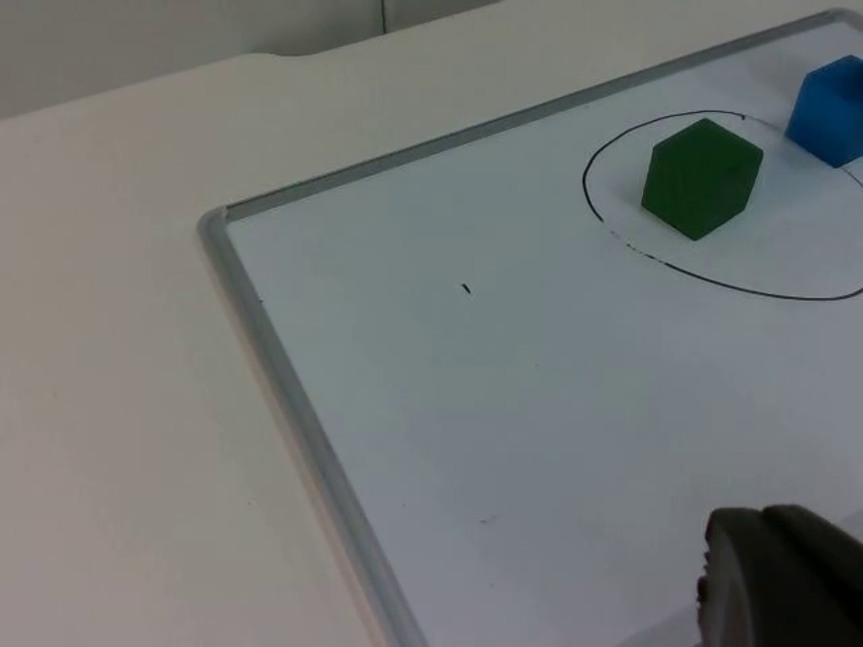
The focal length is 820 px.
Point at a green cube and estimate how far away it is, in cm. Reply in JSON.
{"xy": [703, 174], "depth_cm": 51.9}
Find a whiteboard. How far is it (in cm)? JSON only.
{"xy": [531, 403], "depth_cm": 46.7}
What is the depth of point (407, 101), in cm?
66.7
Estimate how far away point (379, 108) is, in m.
0.661
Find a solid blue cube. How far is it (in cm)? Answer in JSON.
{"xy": [825, 127], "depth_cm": 58.7}
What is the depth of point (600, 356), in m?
0.488
